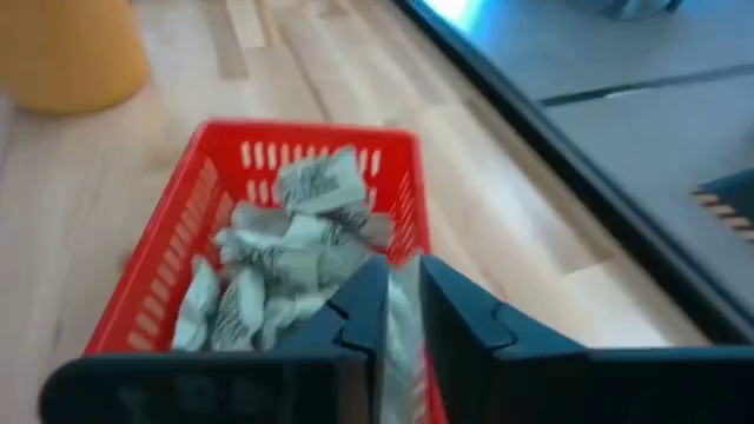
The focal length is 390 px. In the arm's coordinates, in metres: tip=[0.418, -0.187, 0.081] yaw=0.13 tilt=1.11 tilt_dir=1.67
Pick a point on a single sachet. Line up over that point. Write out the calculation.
Single sachet: pixel (402, 336)
Going straight down, the gripper lands at: (400, 324)
Gap right in the image ≈ 0.000 m
Gap up in the image ≈ -0.004 m
Image right, in the arm's axes = (cos(yaw), sin(yaw)) = (cos(0.13), sin(0.13)) = (0.992, 0.130)
Image up, in the arm's axes = (-sin(yaw), cos(yaw)) = (-0.130, 0.992)
Move = gap right · image right + gap up · image up = 0.000 · (0.992, 0.130) + (-0.004) · (-0.130, 0.992) = (0.001, -0.004) m
Target = tip + move = (0.418, -0.187) + (0.001, -0.004) = (0.419, -0.191) m
Distance to move = √(0.001² + (-0.004)²) = 0.004 m
Lined up already (within 0.02 m)? 0.004 < 0.02, so yes
